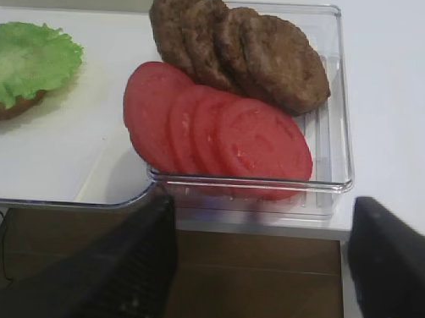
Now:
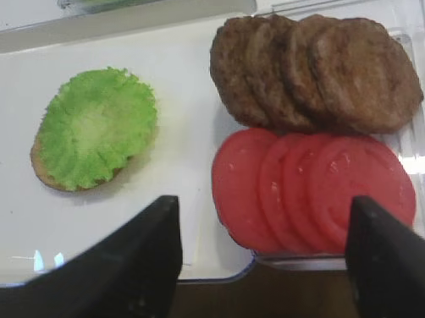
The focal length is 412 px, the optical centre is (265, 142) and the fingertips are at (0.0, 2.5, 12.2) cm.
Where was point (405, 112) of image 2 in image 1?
[313, 97]
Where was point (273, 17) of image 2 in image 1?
out of view
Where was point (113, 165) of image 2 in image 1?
[17, 93]
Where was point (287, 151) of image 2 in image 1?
[203, 96]
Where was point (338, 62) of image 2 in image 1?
[265, 38]
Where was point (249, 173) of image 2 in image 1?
[163, 99]
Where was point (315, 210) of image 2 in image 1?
[220, 141]
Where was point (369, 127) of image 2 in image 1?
[282, 93]
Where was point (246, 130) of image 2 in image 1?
[168, 66]
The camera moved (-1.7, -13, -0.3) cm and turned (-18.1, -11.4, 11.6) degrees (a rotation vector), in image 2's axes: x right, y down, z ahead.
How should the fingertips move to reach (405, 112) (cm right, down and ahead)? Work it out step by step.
In image 1: (313, 97)
Lens distortion: small
With the camera's turn undone = (313, 97) rotated by (18.1, 11.4, -11.6) degrees = (382, -69)
Parallax in y = -69 - 112 = -181 px
Pixels from centre = -69 - 142 = -211 px
Depth = (focal length * move down - pixels from centre * move ahead) / parallax = (412 * (-13) - (-211) * (-0.3)) / (-181) = (-5356 - 63.3) / (-181) = -5419.3 / (-181) = 29.9 cm
Right of the camera = (x - centre x) * depth / focal length = (405 - 265) * 29.9 / 412 = 10.2 cm
Down from the camera = (y - centre y) * depth / focal length = (112 - 142) * 29.9 / 412 = -2.2 cm
From the fingertips = (right, down, depth) - fingertips = (10.2, -2.2, 29.9) - (0.0, 2.5, 12.2) = (10.2, -4.7, 17.7) cm
If I closed now, would that point be between the fingertips? no
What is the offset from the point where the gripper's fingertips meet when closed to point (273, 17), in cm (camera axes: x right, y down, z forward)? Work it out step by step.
In image 1: out of view, so can't triangulate
Depth by eye ~ 30.6 cm
Right of the camera = (x - centre x) * depth / focal length = (273 - 265) * 30.6 / 412 = 0.6 cm
Down from the camera = (y - centre y) * depth / focal length = (17 - 142) * 30.6 / 412 = -9.3 cm
From the fingertips = (right, down, depth) - fingertips = (0.6, -9.3, 30.6) - (0.0, 2.5, 12.2) = (0.6, -11.8, 18.4) cm
If I closed now, would that point be between the fingertips? no
